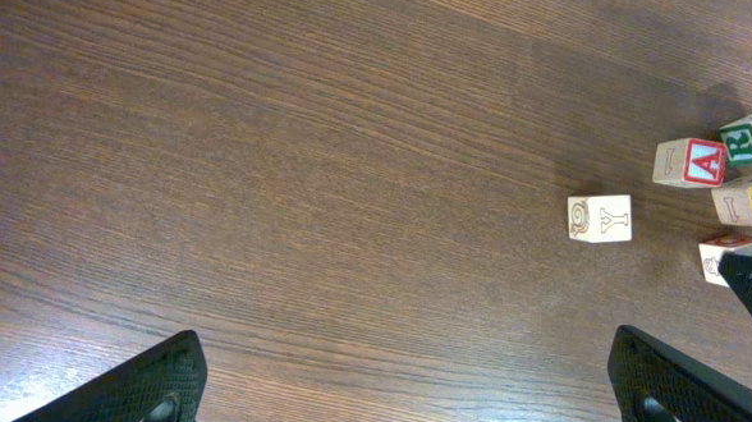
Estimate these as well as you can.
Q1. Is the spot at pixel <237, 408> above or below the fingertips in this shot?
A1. below

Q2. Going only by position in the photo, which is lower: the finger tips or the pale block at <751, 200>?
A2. the finger tips

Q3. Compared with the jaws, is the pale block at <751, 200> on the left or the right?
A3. right

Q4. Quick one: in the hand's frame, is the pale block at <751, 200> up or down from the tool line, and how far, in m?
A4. down 0.050 metres

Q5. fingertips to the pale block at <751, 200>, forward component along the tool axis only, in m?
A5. 0.187 metres

